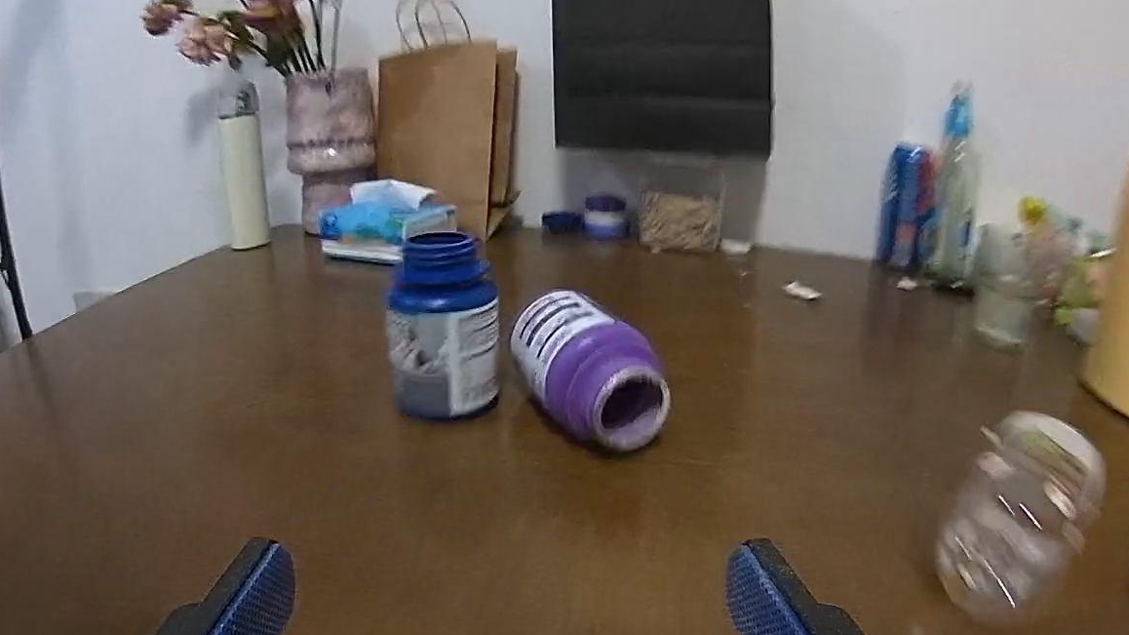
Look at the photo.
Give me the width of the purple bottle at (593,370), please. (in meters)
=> 0.061 meters.
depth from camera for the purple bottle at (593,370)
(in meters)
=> 0.285 meters.
